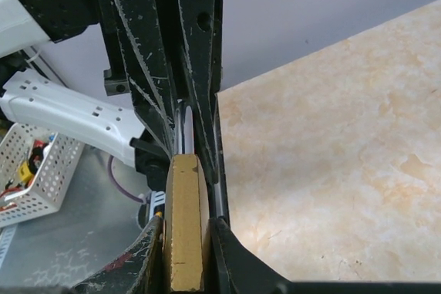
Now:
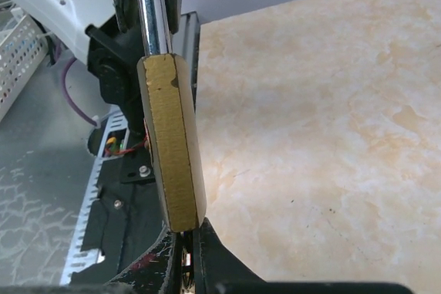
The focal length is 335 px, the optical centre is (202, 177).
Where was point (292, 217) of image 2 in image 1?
[324, 272]
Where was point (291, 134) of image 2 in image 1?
[313, 193]
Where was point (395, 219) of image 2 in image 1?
[415, 265]
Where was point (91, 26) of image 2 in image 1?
[133, 139]
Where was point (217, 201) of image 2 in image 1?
hidden
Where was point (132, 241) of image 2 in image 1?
out of view
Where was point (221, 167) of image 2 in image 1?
[256, 231]
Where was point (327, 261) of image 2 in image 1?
out of view
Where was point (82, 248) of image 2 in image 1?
out of view
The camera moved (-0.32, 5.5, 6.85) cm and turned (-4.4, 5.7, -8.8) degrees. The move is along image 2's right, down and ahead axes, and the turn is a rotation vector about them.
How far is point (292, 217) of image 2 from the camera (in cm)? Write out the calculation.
In image 1: (324, 272)
Lens distortion: small
Without the rotation = (324, 272) rotated by (4.4, -5.7, 8.8) degrees = (272, 257)
Disparity in y = 257 - 217 = 40 px
Pixels from centre = 257 - 177 = 80 px
Depth = (focal length * move down - pixels from centre * move ahead) / disparity = (335 * 5.5 - 80 * 6.85) / 40 = (1842.5 - 548) / 40 = 1294.5 / 40 = 32.4 cm
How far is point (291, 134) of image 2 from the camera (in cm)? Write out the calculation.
In image 1: (313, 193)
Lens distortion: small
Without the rotation = (313, 193) rotated by (4.4, -5.7, 8.8) degrees = (275, 181)
Disparity in y = 181 - 134 = 47 px
Pixels from centre = 181 - 177 = 4 px
Depth = (focal length * move down - pixels from centre * move ahead) / disparity = (335 * 5.5 - 4 * 6.85) / 47 = (1842.5 - 27.4) / 47 = 1815.1 / 47 = 38.6 cm
